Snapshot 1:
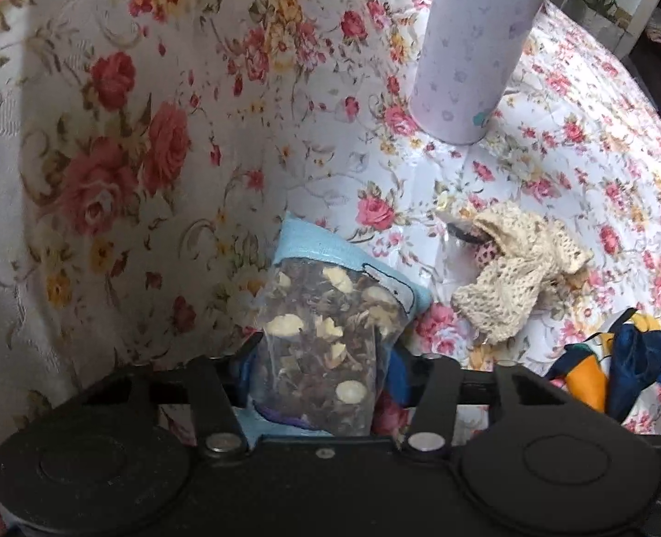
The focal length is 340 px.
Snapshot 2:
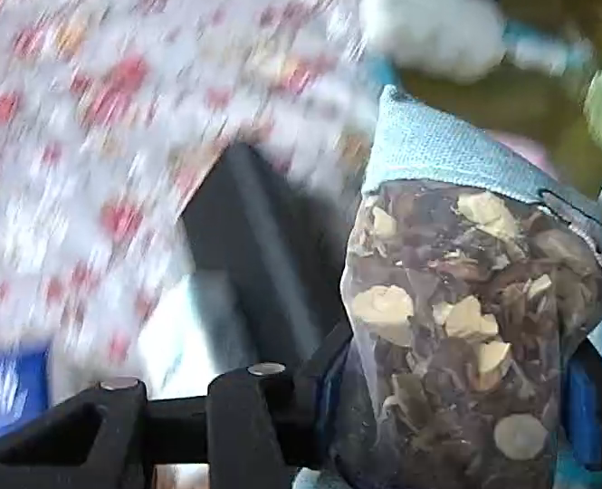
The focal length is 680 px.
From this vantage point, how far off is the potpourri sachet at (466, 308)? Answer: From the lens, the potpourri sachet at (466, 308) is about 0.118 metres away.
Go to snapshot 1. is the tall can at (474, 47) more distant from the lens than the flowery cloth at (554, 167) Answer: nope
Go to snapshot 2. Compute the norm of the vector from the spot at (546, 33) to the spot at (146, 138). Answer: In the real scene, the spot at (546, 33) and the spot at (146, 138) are separated by 0.259 metres, point to point.
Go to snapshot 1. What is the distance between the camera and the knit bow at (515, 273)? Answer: The scene depth at the knit bow at (515, 273) is 0.149 metres.
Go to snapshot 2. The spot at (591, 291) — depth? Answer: The range from the camera to the spot at (591, 291) is 0.121 metres.
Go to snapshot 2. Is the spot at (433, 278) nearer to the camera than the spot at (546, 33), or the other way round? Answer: Of the spot at (546, 33) and the spot at (433, 278), nearest the camera position is the spot at (433, 278).
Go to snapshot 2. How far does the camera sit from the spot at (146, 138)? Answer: The spot at (146, 138) sits 0.372 metres from the camera.
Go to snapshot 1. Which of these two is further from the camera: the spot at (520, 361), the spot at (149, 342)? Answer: As for the spot at (520, 361) and the spot at (149, 342), the farther away is the spot at (520, 361).
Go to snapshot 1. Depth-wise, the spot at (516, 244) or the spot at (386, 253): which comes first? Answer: Between the spot at (516, 244) and the spot at (386, 253), the lens is nearest to the spot at (516, 244).
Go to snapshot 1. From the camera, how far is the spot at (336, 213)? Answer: The spot at (336, 213) sits 0.185 metres from the camera.
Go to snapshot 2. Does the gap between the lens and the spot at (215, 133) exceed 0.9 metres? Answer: nope
